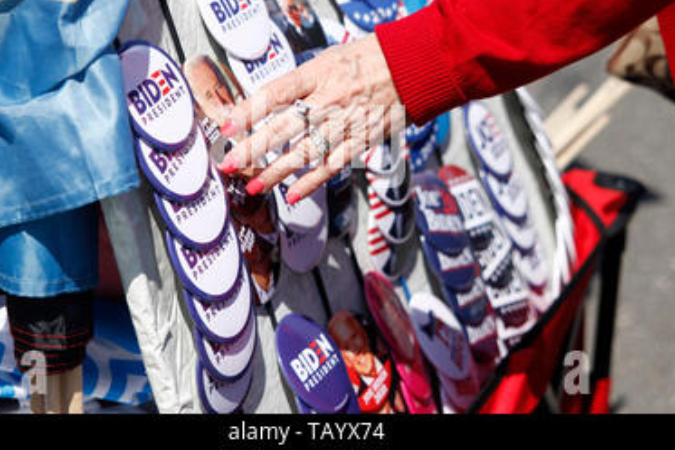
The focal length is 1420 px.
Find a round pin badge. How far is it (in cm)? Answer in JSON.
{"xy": [156, 96], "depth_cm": 76.7}
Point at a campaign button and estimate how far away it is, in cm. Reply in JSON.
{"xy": [395, 326], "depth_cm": 93.8}
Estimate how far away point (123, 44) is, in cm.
76.9
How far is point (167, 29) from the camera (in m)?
0.80
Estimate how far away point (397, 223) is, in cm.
95.0
